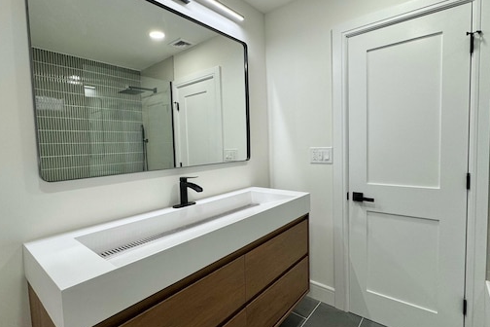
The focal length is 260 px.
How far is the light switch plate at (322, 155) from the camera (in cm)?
205.3
